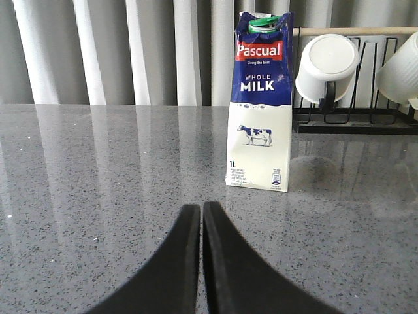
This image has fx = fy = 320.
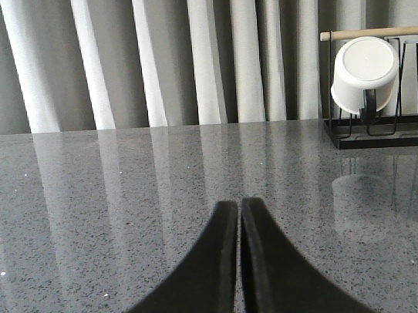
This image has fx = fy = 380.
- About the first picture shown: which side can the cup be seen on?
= right
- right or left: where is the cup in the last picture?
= right
